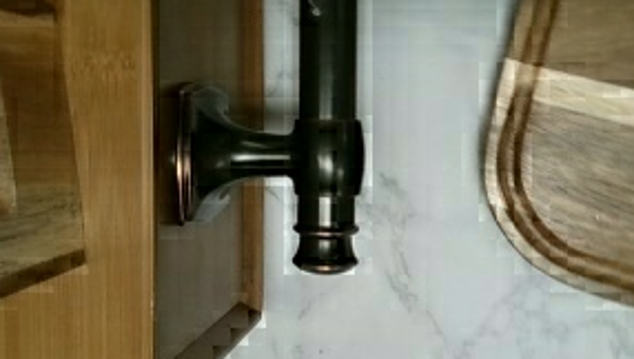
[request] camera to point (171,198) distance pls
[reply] 23.4 cm
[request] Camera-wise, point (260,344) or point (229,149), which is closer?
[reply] point (229,149)
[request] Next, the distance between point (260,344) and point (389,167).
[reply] 10.9 cm
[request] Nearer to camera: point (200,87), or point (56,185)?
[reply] point (56,185)
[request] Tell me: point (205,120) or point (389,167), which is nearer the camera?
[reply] point (205,120)
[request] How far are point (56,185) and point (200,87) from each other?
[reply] 6.5 cm
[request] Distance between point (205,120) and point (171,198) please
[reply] 3.0 cm
